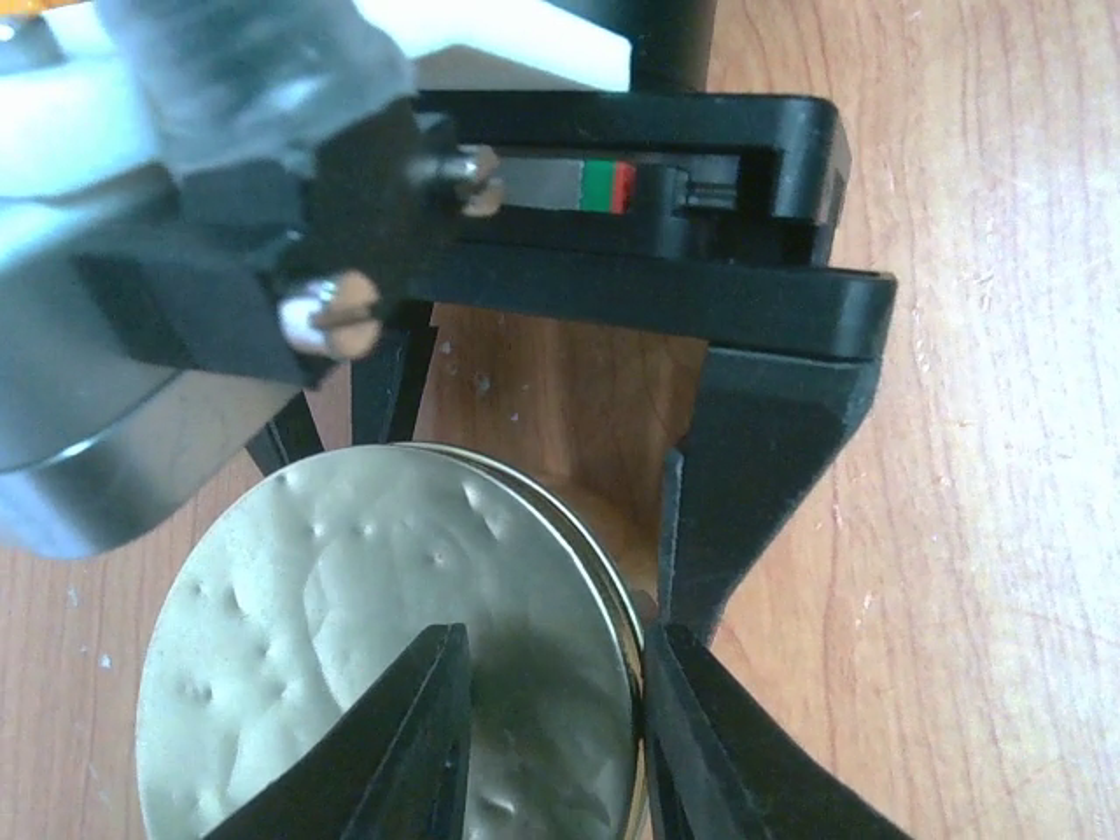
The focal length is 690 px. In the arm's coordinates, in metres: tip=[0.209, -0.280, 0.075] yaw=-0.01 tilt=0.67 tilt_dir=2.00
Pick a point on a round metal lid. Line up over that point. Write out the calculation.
Round metal lid: at (363, 546)
Where the gripper would land: (558, 670)
Gap right in the picture ≈ -0.031 m
Gap up in the picture ≈ 0.018 m
Picture right, in the arm's axes = (cos(yaw), sin(yaw)) = (cos(-0.01), sin(-0.01)) = (1.000, -0.010)
Picture up, in the arm's axes = (-sin(yaw), cos(yaw)) = (0.010, 1.000)
Move = gap right × picture right + gap up × picture up = -0.031 × (1.000, -0.010) + 0.018 × (0.010, 1.000) = (-0.031, 0.018) m
New position = tip + move = (0.209, -0.280) + (-0.031, 0.018) = (0.178, -0.262) m
Distance to move = √((-0.031)² + 0.018²) = 0.036 m
Lined up before the move (within 0.02 m)? 0.036 ≥ 0.02, so no
